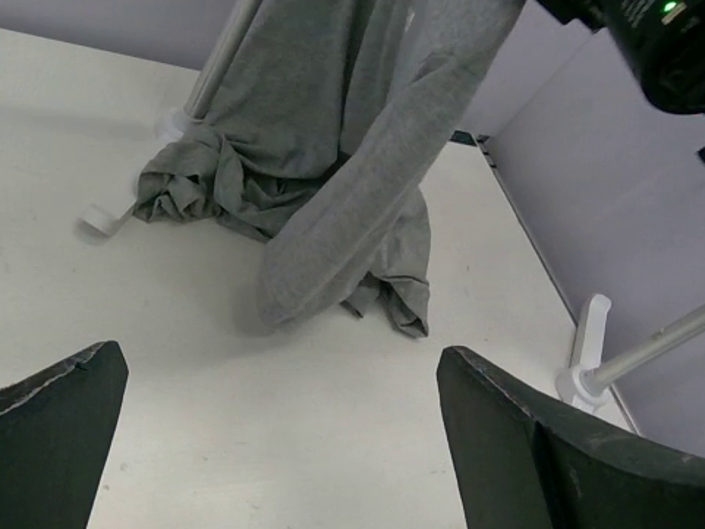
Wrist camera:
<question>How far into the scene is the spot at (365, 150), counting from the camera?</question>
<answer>~39.4 cm</answer>
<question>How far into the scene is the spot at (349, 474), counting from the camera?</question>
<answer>~52.2 cm</answer>
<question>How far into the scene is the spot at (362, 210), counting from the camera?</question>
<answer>~40.4 cm</answer>
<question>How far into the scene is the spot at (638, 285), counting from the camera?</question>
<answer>~85.6 cm</answer>
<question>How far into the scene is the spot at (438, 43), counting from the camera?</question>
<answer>~35.5 cm</answer>
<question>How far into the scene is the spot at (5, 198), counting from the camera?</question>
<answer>~49.6 cm</answer>
